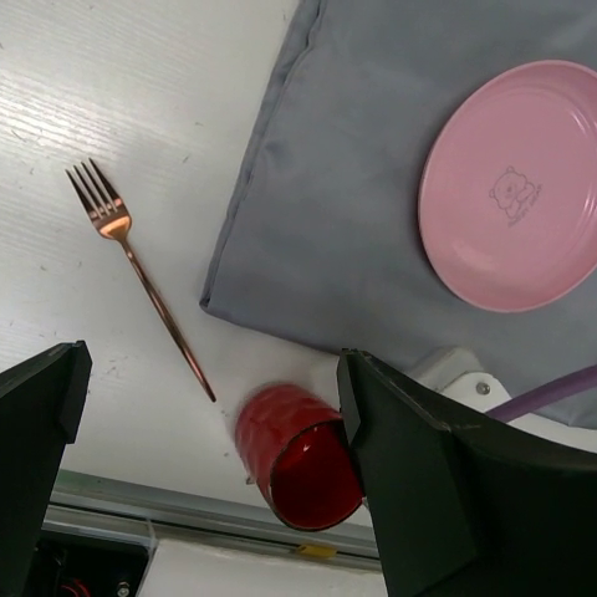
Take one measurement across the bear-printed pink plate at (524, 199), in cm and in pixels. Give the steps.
Physical size ≈ 19.8 cm
Opposite edges: (523, 66), (523, 310)
Size in pixels = 310 - 66 = 244 px
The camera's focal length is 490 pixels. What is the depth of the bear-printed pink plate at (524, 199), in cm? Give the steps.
Depth = focal length × physical size / size in pixels = 490 × 19.8 / 244 = 39.8 cm
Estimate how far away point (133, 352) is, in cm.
38.8
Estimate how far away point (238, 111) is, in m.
0.354
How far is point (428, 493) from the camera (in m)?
0.088
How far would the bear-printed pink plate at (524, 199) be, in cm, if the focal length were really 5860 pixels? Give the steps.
Depth = focal length × physical size / size in pixels = 5860 × 19.8 / 244 = 475.5 cm
